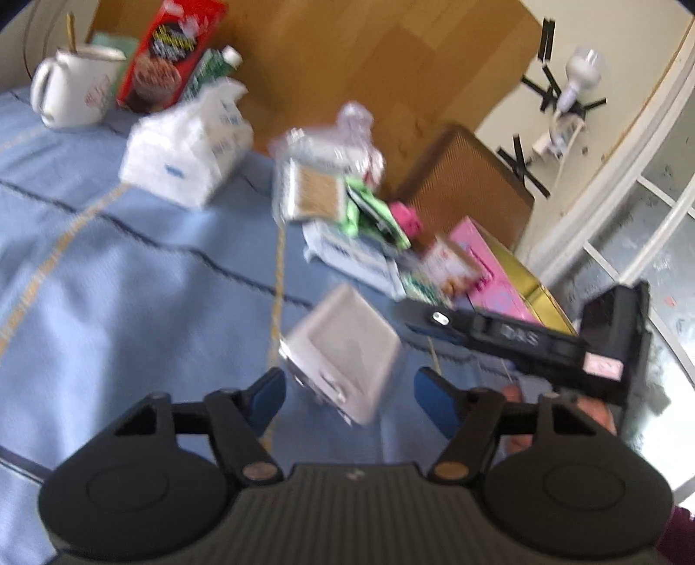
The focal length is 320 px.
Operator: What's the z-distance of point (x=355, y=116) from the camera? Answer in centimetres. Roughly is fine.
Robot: ~45cm
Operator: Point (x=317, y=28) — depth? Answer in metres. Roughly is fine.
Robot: ~0.39m
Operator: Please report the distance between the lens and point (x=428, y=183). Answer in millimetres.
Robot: ~584mm
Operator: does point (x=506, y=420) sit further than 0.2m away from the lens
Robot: no
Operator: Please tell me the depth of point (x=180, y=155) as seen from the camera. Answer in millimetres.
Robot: ~204mm
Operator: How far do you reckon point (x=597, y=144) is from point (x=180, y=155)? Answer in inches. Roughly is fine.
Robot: ~38in
